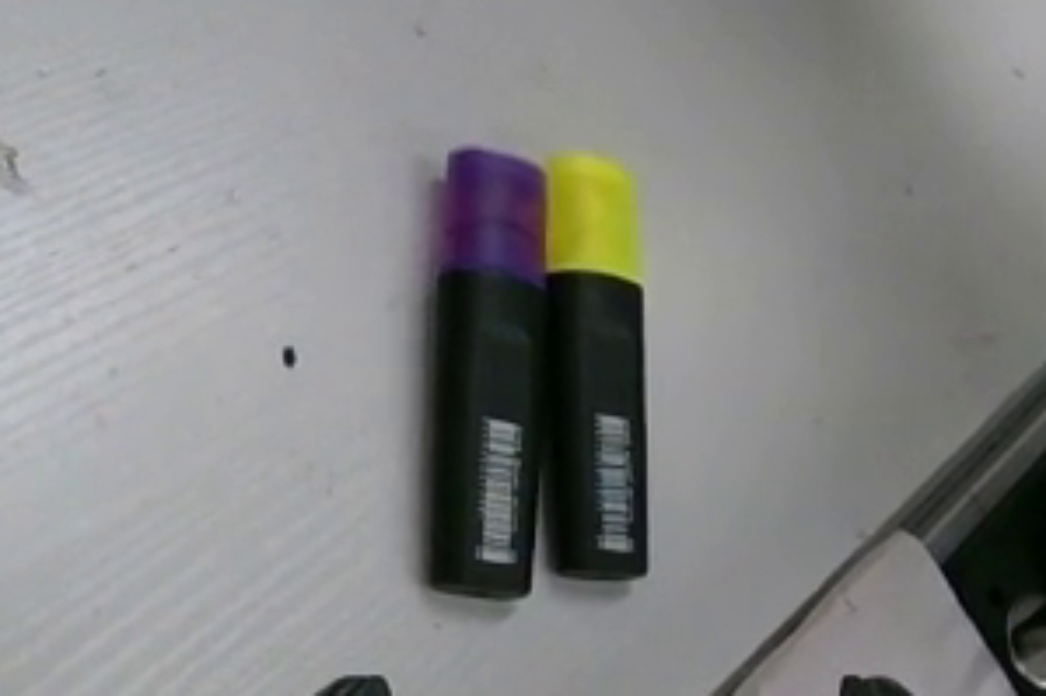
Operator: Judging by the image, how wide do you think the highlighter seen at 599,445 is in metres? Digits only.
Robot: 0.023
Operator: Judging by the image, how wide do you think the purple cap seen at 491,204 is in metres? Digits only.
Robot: 0.023
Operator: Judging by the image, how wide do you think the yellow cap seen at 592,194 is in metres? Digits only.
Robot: 0.022
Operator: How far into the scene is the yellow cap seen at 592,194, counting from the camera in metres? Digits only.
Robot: 0.334
